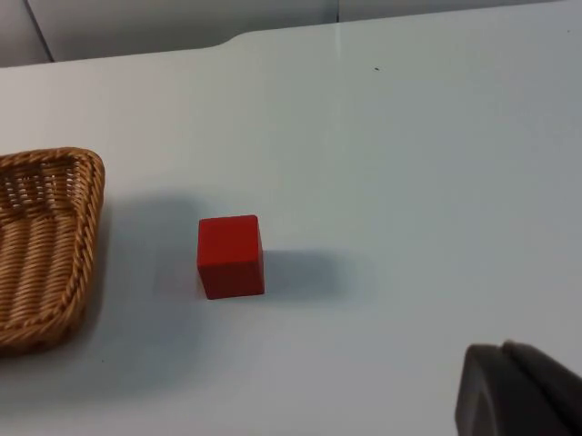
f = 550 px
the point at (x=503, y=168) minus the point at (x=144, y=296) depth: 0.072 m
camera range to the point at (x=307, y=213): 0.526 m
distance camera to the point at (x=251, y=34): 0.745 m
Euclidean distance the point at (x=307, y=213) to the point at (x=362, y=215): 0.052 m
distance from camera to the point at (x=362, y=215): 0.519 m
